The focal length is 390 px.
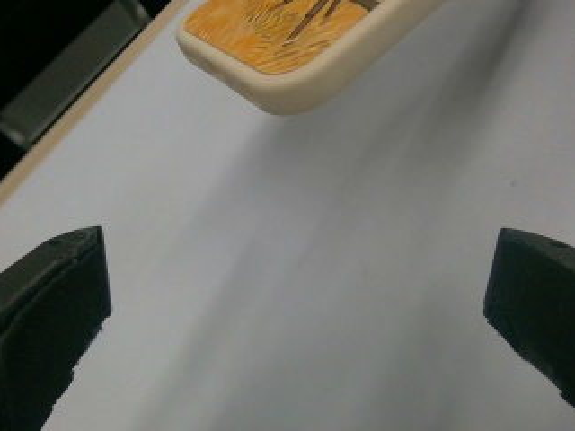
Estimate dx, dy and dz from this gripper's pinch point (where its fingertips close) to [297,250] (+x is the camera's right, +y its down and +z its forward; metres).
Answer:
(0.002, 0.010, 0.082)

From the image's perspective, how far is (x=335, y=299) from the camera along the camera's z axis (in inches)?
6.89

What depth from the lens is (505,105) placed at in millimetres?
196

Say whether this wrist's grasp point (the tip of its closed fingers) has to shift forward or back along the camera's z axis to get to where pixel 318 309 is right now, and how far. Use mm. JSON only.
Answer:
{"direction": "forward", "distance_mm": 61}

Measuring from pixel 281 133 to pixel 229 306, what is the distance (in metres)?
0.114

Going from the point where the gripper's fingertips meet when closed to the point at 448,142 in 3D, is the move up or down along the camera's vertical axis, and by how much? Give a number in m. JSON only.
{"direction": "up", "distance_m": 0.043}

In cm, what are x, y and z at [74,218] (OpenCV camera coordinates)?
(-16.2, 0.2, 28.7)

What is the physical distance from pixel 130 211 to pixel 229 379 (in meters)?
0.146

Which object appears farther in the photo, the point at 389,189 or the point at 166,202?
the point at 166,202

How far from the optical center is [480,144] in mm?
190

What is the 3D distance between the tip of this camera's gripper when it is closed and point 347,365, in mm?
72

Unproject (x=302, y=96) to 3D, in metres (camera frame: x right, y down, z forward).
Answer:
(0.004, -0.031, 0.102)

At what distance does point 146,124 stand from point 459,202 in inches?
9.82

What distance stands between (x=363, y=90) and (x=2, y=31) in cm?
176.1

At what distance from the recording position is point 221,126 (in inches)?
10.89

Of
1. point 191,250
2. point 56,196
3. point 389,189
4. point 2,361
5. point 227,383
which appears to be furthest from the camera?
point 56,196

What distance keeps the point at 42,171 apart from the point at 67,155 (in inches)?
1.15

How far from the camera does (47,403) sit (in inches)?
2.55

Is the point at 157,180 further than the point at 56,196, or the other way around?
the point at 56,196

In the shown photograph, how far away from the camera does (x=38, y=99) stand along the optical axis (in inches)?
54.18

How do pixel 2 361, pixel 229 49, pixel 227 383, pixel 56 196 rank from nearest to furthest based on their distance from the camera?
pixel 2 361
pixel 229 49
pixel 227 383
pixel 56 196

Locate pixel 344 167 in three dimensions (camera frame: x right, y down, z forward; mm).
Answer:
(30, -26, 214)

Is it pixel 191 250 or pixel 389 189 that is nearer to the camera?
pixel 389 189

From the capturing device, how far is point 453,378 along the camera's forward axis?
0.468 feet

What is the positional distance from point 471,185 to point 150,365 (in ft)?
0.579

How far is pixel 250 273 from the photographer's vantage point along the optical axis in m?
0.199

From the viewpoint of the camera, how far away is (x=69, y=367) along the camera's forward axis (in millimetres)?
71
